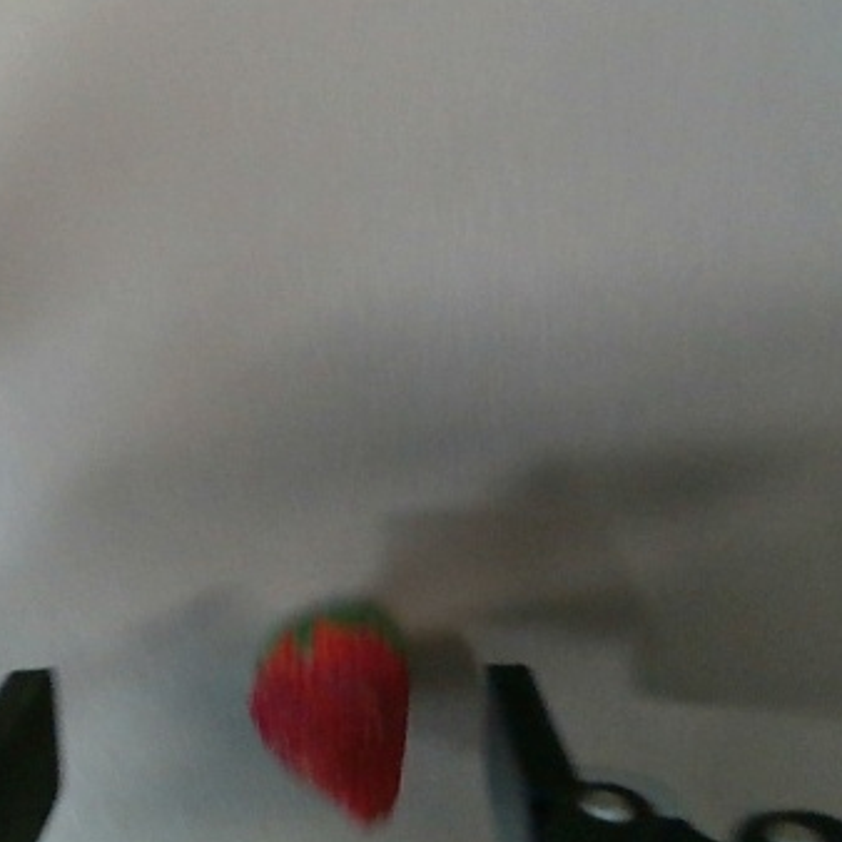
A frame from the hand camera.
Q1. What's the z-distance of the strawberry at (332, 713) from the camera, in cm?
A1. 18.1

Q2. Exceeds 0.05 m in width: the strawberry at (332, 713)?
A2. nope

